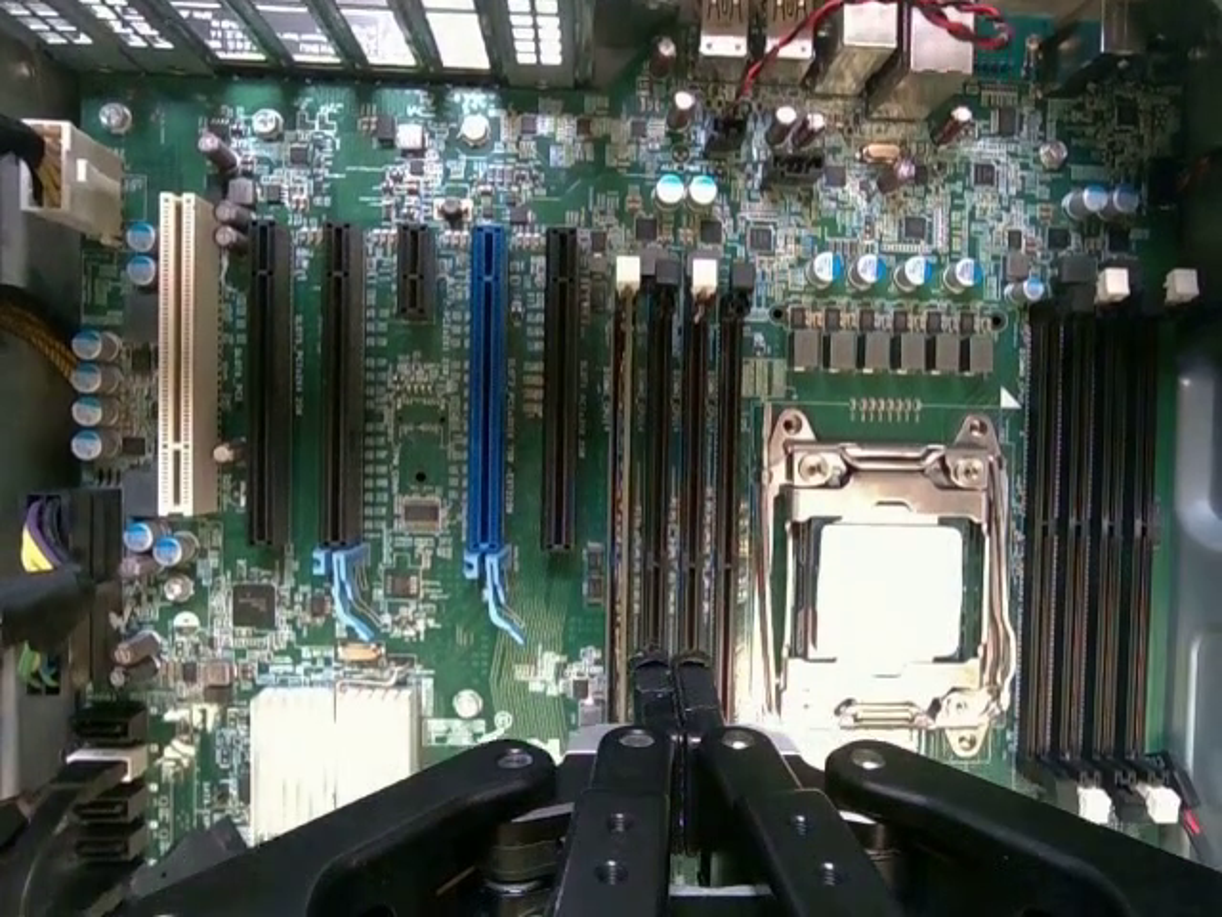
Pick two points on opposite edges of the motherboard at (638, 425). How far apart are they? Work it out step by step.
Real span ~ 28.2 cm
Opposite edges: (86, 467), (1059, 394)
Apparent span = sqrt((1059 - 86)**2 + (467 - 394)**2) = 976 px
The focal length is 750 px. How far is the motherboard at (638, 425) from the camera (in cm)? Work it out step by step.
Distance from the camera = focal length * real span / apparent span = 750 * 28.2 / 976 = 21.7 cm
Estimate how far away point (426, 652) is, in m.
0.218
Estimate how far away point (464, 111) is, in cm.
21.4
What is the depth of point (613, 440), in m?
0.217
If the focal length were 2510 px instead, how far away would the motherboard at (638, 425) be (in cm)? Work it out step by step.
Distance from the camera = focal length * real span / apparent span = 2510 * 28.2 / 976 = 72.5 cm
